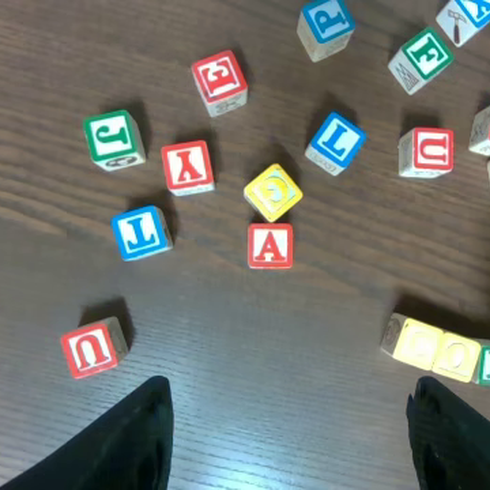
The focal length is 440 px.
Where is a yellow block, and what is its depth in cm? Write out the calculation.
Location: (274, 195)
Endpoints: (254, 208), (291, 178)
Apparent size = sqrt((291 - 254)^2 + (208 - 178)^2) = 48 px
Actual size: about 3.3 cm
Depth = focal length * actual size / apparent size = 440 * 3.3 / 48 = 30.2 cm
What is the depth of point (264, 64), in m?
0.335
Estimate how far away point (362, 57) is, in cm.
34.3
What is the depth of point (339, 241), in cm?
33.8
